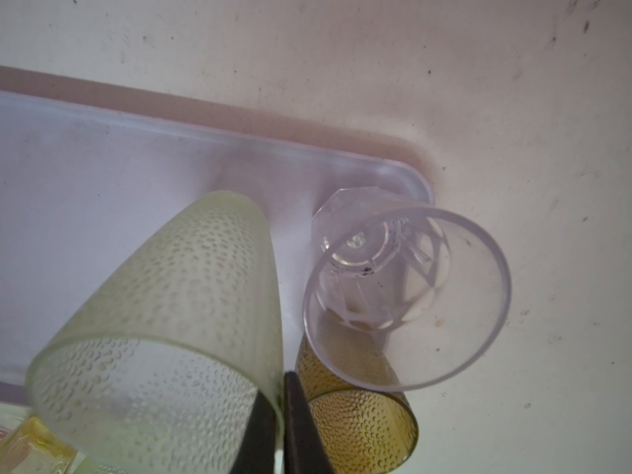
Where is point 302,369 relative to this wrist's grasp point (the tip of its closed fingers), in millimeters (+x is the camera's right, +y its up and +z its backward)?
(3, -30, -80)

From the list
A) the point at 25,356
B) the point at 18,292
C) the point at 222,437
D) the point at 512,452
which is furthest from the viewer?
the point at 512,452

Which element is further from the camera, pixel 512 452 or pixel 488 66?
pixel 512 452

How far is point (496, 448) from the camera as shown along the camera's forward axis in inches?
11.79

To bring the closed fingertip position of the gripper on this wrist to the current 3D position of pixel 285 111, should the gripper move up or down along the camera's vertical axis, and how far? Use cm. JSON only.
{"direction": "up", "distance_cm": 12.6}

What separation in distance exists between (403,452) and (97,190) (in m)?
0.258

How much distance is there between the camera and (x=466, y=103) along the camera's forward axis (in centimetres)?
18.0

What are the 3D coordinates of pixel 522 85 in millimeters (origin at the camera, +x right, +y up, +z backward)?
(123, 86, -180)

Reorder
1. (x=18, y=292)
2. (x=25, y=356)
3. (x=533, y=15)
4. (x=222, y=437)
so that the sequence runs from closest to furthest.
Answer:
(x=222, y=437) → (x=533, y=15) → (x=18, y=292) → (x=25, y=356)

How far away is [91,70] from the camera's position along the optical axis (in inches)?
5.83

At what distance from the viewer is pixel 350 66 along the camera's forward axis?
0.165 meters

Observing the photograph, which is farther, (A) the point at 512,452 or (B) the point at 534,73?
(A) the point at 512,452

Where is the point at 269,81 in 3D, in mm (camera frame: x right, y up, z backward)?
(-29, 90, -162)

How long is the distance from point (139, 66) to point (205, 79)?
0.042 m

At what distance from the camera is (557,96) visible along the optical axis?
0.604 feet

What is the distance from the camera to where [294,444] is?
6.3cm

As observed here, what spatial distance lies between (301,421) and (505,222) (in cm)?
20.3

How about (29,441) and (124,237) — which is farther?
(29,441)

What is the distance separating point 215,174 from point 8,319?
0.768ft

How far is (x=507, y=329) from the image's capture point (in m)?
0.245

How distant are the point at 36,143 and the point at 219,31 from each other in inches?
5.70

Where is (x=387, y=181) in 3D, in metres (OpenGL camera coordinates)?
(0.047, 0.035, -0.188)

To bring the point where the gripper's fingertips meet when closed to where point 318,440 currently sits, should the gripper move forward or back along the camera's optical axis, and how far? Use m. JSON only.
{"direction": "back", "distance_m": 0.029}

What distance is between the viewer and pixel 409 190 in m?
0.192

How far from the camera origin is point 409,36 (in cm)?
16.3

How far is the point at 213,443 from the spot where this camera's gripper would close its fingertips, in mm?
36

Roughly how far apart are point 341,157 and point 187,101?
0.340 ft
